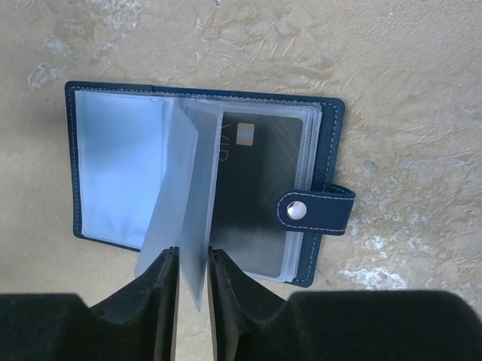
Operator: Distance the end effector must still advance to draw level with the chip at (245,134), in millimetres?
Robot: 55 mm
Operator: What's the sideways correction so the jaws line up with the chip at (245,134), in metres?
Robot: right by 0.027 m
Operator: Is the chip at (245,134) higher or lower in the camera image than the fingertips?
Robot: higher
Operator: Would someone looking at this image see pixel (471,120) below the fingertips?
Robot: no
